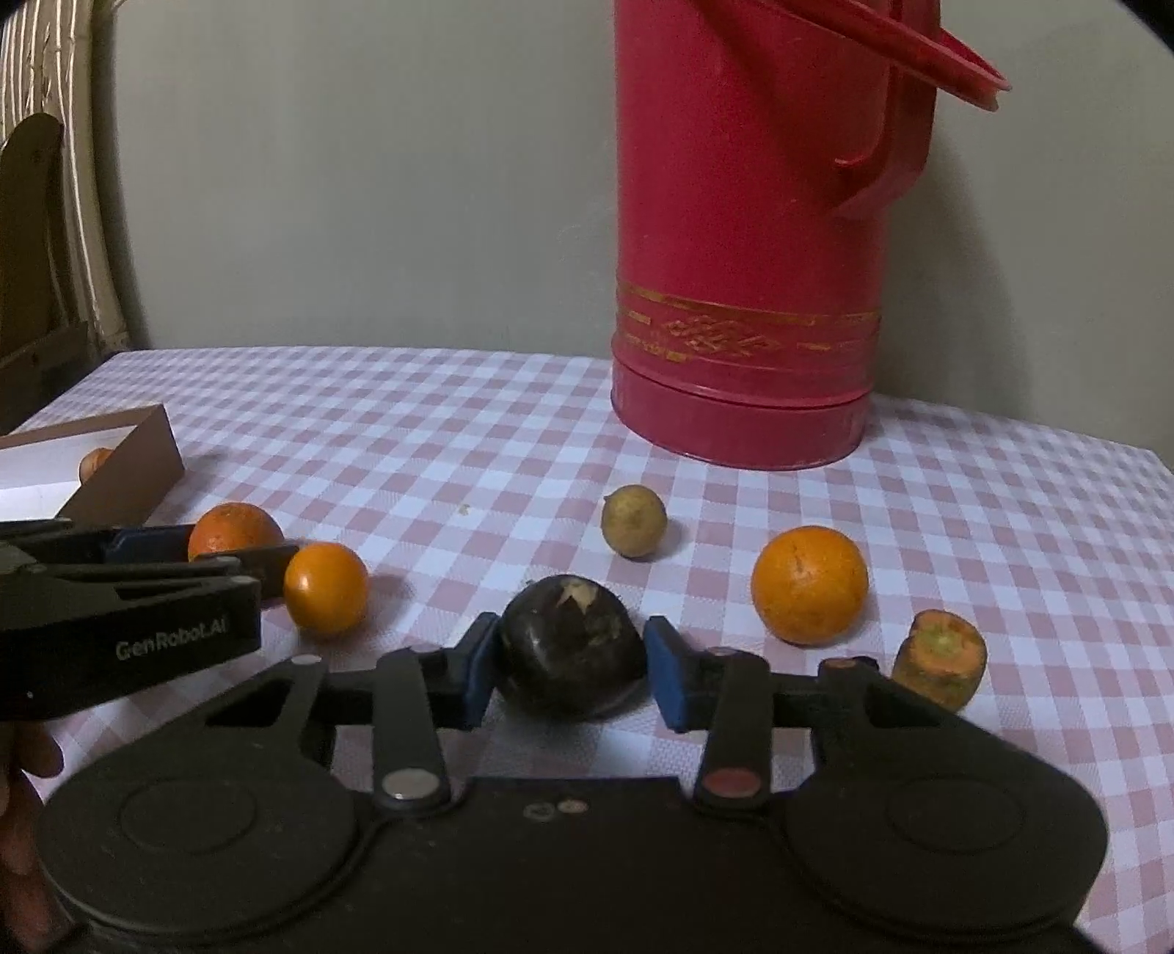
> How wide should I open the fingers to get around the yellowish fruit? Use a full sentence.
To grasp the yellowish fruit, the gripper must open about 2.5 centimeters.
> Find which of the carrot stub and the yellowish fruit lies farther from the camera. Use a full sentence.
Between the carrot stub and the yellowish fruit, the more distant from the lens is the yellowish fruit.
